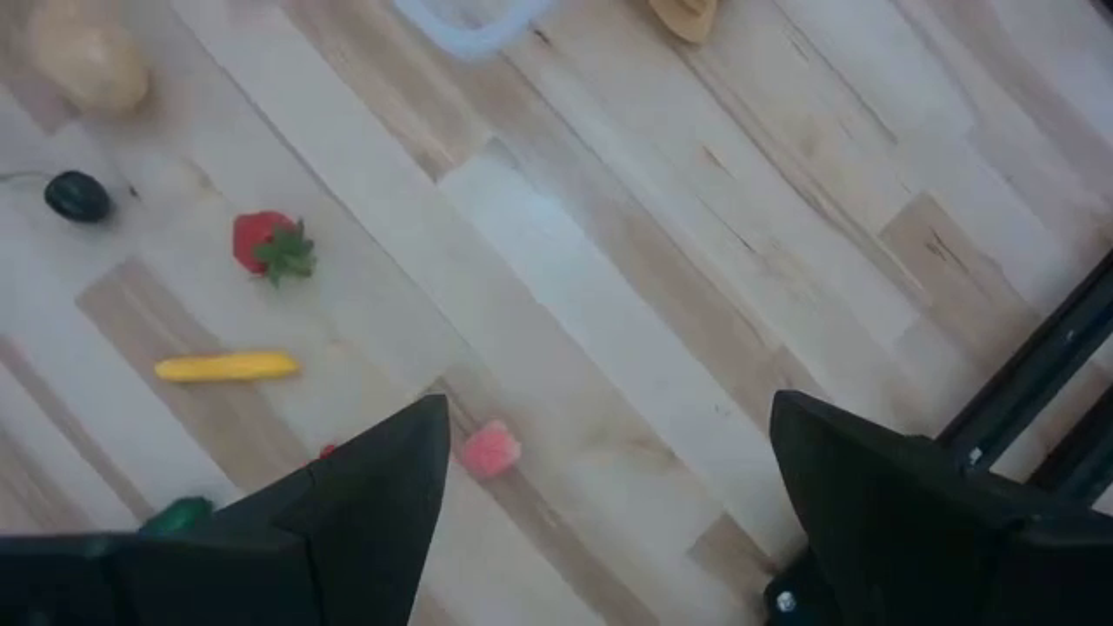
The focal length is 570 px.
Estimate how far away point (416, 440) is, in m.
0.09
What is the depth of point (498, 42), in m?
0.27
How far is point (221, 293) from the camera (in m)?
0.29
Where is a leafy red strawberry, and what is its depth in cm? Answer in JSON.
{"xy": [272, 249], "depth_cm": 26.9}
